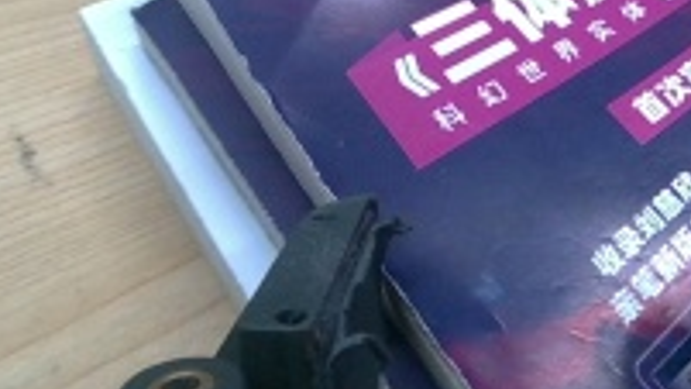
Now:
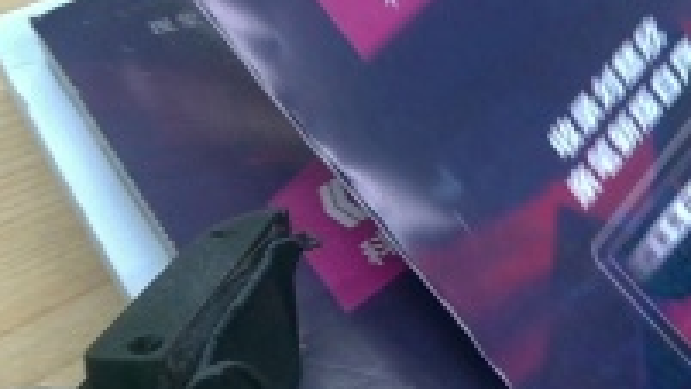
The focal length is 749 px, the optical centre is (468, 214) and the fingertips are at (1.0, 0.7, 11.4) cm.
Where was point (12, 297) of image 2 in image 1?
[111, 269]
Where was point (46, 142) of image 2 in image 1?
[145, 125]
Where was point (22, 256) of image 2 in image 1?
[118, 231]
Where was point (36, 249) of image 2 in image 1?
[131, 225]
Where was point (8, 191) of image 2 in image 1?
[102, 169]
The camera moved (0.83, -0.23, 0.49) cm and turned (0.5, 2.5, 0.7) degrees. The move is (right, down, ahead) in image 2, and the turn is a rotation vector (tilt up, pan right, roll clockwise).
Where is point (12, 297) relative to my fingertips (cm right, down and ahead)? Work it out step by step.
Match in image 1: (111, 269)
Lens distortion: small
Corrected for the turn = (111, 269) rotated by (-0.5, -2.5, -0.7) degrees = (71, 282)
Parallax in x = 71 − 12 = 59 px
Pixels from centre = 71 − 468 = -397 px
Depth = (focal length × move right − pixels from centre × move ahead) ÷ parallax = (749 × 0.83 − (-397) × 0.49) ÷ 59 = (621.67 − (-194.53)) ÷ 59 = 816.2 ÷ 59 = 13.8 cm
Right of the camera = (x − centre x) × depth ÷ focal length = (12 − 468) × 13.8 ÷ 749 = -8.4 cm
Down from the camera = (y − centre y) × depth ÷ focal length = (297 − 214) × 13.8 ÷ 749 = 1.5 cm
Offset = (right, down, depth) − fingertips = (-8.4, 1.5, 13.8) − (1.0, 0.7, 11.4) = (-9.4, 0.8, 2.4) cm
Between the fingers? no
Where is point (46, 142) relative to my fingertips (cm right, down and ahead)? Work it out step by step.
Match in image 1: (145, 125)
Lens distortion: small
Corrected for the turn = (145, 125) rotated by (-0.5, -2.5, -0.7) degrees = (105, 134)
Parallax in x = 105 − 46 = 59 px
Pixels from centre = 105 − 468 = -363 px
Depth = (focal length × move right − pixels from centre × move ahead) ÷ parallax = (749 × 0.83 − (-363) × 0.49) ÷ 59 = (621.67 − (-177.87)) ÷ 59 = 799.54 ÷ 59 = 13.6 cm
Right of the camera = (x − centre x) × depth ÷ focal length = (46 − 468) × 13.6 ÷ 749 = -7.7 cm
Down from the camera = (y − centre y) × depth ÷ focal length = (142 − 214) × 13.6 ÷ 749 = -1.3 cm
Offset = (right, down, depth) − fingertips = (-7.7, -1.3, 13.6) − (1.0, 0.7, 11.4) = (-8.7, -2.0, 2.2) cm
Between the fingers? no
